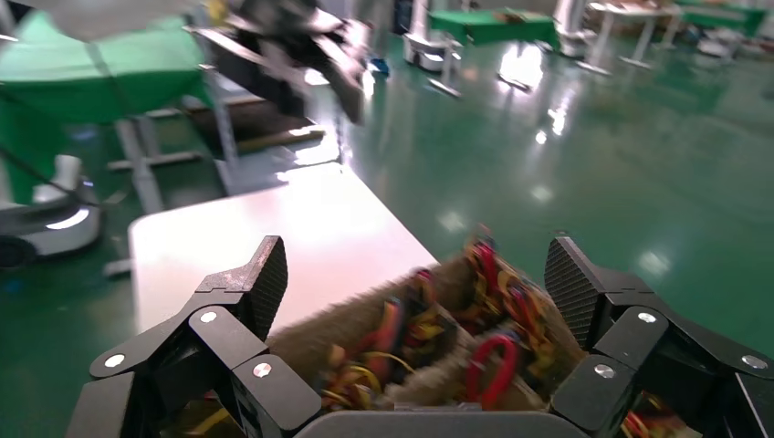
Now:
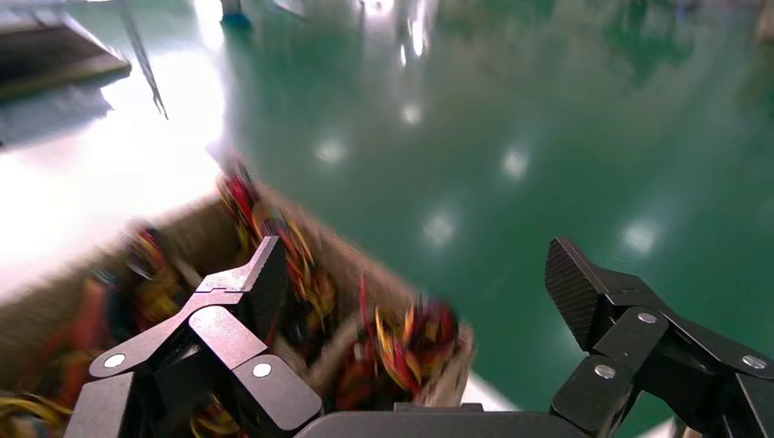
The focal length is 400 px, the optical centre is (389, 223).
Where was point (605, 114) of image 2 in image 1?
out of view
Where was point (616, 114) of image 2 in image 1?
out of view
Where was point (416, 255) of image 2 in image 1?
hidden
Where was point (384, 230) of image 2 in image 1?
hidden
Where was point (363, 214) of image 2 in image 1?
hidden
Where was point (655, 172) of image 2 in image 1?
out of view
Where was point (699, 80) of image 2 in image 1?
out of view
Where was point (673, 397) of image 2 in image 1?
on the gripper
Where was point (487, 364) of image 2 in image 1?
out of view
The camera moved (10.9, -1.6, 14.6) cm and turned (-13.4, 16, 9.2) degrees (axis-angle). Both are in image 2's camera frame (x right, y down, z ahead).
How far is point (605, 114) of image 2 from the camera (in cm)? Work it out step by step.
In image 1: out of view, so can't triangulate
Depth by eye ≈ 202.6 cm
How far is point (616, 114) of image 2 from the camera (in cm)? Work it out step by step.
In image 1: out of view, so can't triangulate
Depth by eye ≈ 203.3 cm
